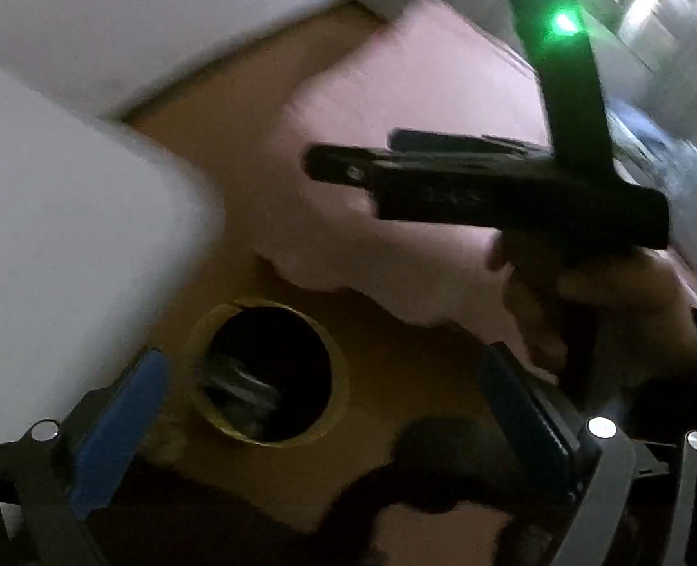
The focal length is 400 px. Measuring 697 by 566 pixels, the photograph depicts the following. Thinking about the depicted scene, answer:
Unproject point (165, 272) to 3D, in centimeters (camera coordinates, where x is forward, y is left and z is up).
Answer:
(17.8, 8.9, 0.4)

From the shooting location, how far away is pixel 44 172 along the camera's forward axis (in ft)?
0.547

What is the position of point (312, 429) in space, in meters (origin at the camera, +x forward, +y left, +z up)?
(0.568, 0.052, -0.223)

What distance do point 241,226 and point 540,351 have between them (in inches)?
33.68

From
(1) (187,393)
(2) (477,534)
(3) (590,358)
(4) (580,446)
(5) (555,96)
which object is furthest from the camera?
(2) (477,534)

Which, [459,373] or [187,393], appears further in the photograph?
[459,373]

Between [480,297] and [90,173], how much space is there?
653 mm

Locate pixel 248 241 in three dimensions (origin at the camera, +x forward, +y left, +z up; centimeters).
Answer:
(93.1, 24.2, 9.9)

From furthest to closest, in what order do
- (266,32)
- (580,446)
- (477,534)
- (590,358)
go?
(266,32), (477,534), (590,358), (580,446)

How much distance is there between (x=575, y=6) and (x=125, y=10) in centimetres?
94.8

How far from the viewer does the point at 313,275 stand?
0.721 meters

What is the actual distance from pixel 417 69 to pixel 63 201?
1088 millimetres

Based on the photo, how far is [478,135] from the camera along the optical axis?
3.092 ft

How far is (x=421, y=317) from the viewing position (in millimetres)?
754

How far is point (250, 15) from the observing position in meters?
1.211

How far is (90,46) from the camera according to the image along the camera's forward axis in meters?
0.613

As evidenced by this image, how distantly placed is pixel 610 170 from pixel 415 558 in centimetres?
86.2

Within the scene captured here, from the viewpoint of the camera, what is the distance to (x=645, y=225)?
11.4 cm

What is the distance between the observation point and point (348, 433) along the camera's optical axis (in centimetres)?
78.7

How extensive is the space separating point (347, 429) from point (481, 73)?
1.327 metres

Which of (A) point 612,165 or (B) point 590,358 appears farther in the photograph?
(B) point 590,358

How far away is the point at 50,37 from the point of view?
1.586 ft

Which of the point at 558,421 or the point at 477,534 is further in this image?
the point at 477,534
